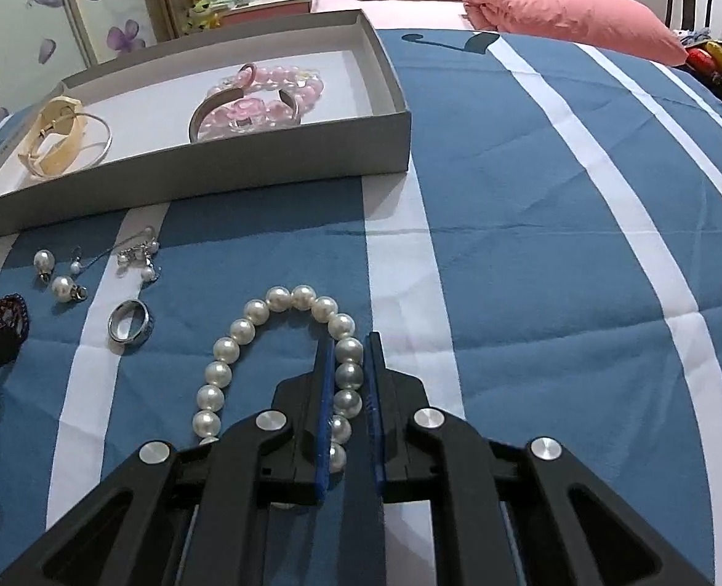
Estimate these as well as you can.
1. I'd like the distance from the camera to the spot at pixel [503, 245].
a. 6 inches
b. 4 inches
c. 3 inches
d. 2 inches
a.
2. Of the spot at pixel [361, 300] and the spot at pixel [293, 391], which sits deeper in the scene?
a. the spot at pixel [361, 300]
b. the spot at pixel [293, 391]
a.
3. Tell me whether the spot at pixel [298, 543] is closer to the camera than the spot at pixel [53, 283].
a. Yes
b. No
a.
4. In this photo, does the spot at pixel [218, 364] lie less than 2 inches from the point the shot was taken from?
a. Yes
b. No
b.
